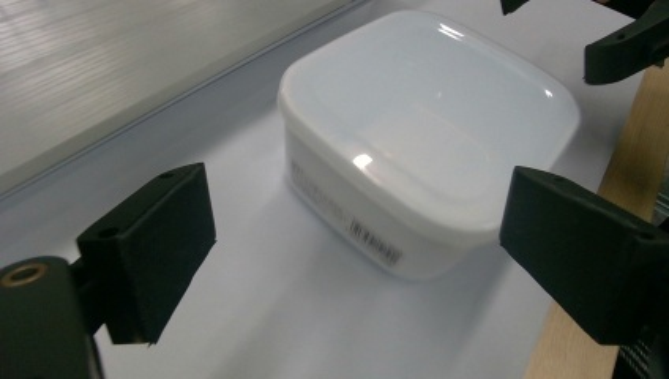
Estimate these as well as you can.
1. How far away from the viewer does point <478, 360> sit (m)? Number only.
0.156
2. Camera-to-point <250, 335> range (m)? Number only.
0.149
3. Please report the distance between the lens and point <627, 330>. (Unit: m) Number only.
0.064
4. depth check: point <81, 22> beyond point <553, 87>?
Yes
5. What is the distance between the camera and point <362, 82> (m)? Number only.
0.153
